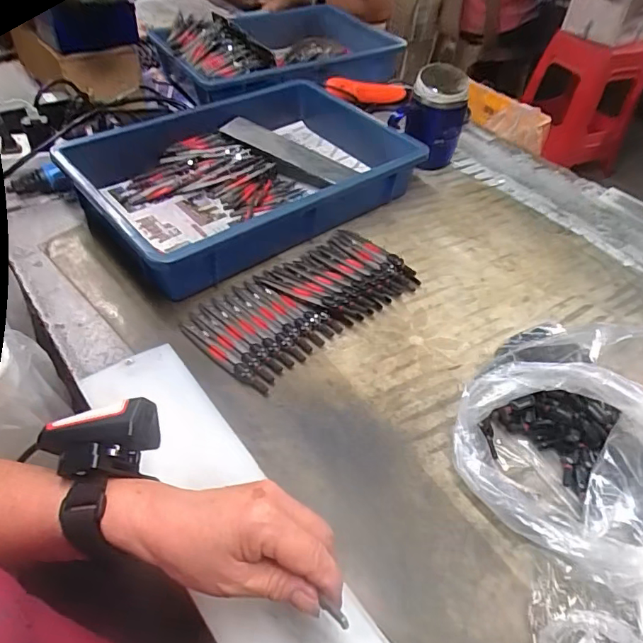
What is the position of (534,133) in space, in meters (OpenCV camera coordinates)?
(0.506, -0.447, 1.176)

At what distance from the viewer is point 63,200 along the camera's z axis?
685 millimetres

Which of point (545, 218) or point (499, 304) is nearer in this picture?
point (499, 304)

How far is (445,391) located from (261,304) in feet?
0.733

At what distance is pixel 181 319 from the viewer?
54.4 centimetres

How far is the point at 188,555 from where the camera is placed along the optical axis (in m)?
0.268

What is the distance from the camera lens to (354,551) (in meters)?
0.391

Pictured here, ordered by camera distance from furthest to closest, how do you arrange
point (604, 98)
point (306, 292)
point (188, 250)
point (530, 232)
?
point (604, 98) > point (530, 232) > point (306, 292) > point (188, 250)

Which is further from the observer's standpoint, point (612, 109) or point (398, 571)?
point (612, 109)

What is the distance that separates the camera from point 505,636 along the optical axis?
360 millimetres

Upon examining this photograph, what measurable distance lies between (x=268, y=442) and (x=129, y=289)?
0.260m

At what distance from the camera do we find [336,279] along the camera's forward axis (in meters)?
0.584

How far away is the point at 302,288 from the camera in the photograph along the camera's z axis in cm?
57.2

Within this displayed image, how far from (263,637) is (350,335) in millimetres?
302

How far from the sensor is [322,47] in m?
1.051

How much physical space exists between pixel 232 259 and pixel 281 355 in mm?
139

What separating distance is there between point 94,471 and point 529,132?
3.958 feet

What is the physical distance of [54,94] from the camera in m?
0.779

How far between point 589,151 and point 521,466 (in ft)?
5.997

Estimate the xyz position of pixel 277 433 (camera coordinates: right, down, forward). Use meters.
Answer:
(-0.040, 0.104, 0.458)

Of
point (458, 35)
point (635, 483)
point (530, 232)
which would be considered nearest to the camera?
point (635, 483)

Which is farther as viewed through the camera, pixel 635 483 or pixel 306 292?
pixel 306 292

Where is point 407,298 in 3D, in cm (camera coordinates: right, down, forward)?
(10.3, -2.8, 59.2)
